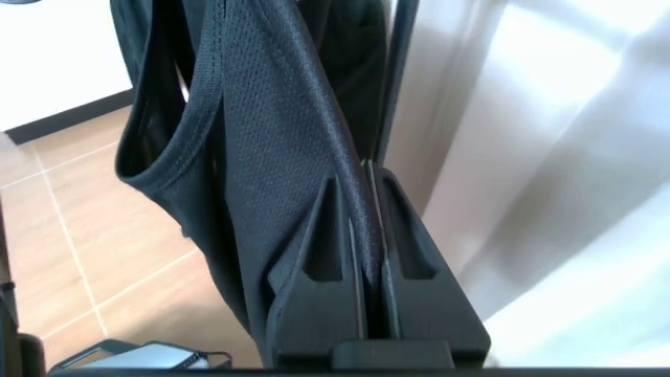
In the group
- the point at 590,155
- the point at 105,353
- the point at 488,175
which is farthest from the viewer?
the point at 105,353

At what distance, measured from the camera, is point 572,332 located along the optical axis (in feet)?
1.990

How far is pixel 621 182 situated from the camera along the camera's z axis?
419 mm

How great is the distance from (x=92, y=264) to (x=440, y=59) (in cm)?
131.9

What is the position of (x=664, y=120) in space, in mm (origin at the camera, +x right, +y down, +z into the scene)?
(357, -73, 357)

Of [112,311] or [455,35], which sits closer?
[455,35]

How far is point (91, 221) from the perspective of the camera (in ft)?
4.319

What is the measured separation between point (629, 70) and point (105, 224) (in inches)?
61.43

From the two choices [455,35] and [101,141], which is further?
[101,141]

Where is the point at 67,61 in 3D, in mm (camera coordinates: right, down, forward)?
(-1120, -542, 1415)

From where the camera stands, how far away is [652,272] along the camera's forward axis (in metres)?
0.439

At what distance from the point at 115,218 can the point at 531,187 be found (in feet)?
4.662

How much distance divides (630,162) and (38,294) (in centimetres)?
158.3

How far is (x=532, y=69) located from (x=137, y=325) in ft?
4.104

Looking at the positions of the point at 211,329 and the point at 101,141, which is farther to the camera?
the point at 101,141

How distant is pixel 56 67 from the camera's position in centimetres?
140.5

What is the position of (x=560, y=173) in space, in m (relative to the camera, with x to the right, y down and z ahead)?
(0.337, -0.023, 0.491)

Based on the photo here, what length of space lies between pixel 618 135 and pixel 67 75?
187.1cm

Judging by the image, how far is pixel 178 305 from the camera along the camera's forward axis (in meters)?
1.129

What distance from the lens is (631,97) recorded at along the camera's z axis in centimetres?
37.5

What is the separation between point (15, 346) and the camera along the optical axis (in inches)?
15.07

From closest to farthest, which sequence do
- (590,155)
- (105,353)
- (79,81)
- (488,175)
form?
(590,155)
(488,175)
(105,353)
(79,81)

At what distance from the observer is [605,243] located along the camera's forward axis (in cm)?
47.1
